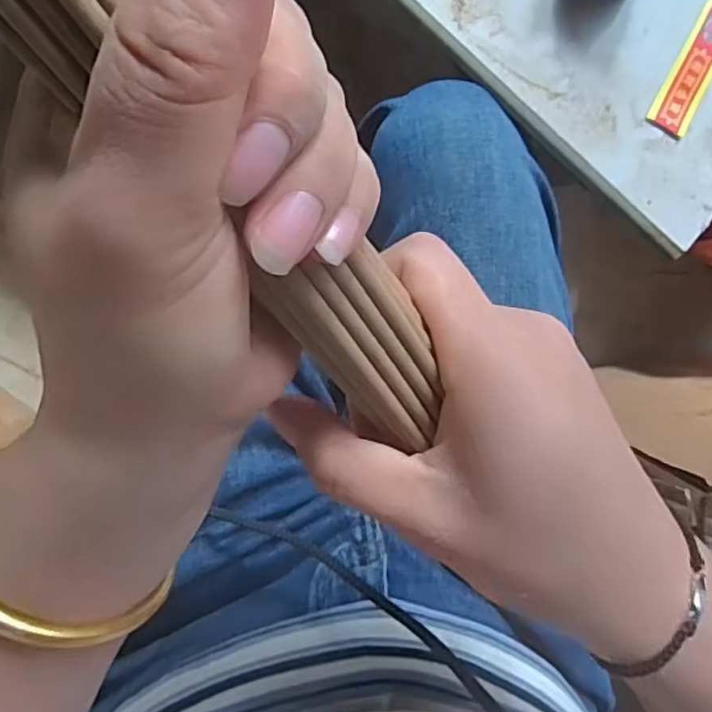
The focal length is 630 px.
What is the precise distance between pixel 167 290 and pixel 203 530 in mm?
285

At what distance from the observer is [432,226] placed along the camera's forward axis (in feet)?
1.156

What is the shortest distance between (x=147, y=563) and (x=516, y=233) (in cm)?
26.1

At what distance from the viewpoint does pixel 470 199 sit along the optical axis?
348 mm

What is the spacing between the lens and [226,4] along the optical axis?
0.299ft

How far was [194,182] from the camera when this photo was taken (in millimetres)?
104

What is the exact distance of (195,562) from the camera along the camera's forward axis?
37.2 centimetres

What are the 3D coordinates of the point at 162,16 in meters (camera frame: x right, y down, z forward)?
(-0.028, -0.050, 0.089)

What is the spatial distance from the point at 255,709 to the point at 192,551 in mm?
83

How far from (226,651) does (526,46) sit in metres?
0.375

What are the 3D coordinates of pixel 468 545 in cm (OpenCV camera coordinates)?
(3.0, 4.7, 17.0)

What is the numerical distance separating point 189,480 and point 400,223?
0.232m

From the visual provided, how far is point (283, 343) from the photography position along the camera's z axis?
159 mm

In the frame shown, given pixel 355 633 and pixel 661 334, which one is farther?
pixel 661 334

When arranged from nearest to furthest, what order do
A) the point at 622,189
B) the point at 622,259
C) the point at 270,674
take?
1. the point at 270,674
2. the point at 622,189
3. the point at 622,259

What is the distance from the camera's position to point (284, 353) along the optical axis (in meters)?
0.160

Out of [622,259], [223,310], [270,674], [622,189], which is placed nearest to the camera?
[223,310]

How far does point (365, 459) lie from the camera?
180 mm

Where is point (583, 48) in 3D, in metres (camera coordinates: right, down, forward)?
(0.141, -0.192, 0.360)

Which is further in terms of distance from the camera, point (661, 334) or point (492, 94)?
point (661, 334)

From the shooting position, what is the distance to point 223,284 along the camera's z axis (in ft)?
0.395

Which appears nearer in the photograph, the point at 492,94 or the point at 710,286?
the point at 492,94

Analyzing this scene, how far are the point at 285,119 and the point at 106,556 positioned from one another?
11.4 cm
